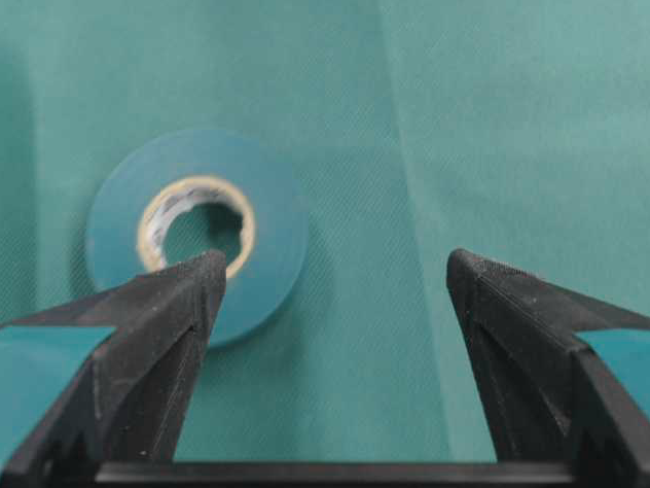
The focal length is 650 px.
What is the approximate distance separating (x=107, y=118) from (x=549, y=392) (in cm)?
18.4

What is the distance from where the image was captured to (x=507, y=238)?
22.2 cm

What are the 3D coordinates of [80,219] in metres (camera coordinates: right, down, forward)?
(-0.084, -0.008, 0.224)

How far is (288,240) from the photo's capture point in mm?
204

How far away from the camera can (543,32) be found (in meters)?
0.242

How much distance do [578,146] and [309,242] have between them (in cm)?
10.0

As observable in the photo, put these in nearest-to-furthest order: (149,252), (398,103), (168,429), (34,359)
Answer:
(34,359) → (168,429) → (149,252) → (398,103)

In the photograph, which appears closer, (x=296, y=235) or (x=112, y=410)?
(x=112, y=410)

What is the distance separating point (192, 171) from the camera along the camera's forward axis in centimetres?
21.0

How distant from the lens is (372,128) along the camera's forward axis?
9.15 inches

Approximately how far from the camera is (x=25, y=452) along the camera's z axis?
0.089 m

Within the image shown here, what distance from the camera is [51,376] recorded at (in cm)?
9.1

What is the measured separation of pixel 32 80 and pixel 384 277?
0.147 metres

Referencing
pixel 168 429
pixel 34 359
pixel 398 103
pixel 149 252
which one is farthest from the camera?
pixel 398 103

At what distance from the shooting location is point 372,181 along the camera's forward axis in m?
0.227

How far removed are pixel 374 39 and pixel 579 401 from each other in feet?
0.579

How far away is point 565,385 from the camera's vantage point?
101 millimetres

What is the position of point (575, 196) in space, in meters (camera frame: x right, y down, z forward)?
(0.086, -0.016, 0.226)

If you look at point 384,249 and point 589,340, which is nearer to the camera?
point 589,340

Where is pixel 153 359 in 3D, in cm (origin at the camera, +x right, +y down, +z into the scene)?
(-3.1, 2.1, 11.7)

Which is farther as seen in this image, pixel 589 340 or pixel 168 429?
pixel 168 429

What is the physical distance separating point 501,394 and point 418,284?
0.087 meters
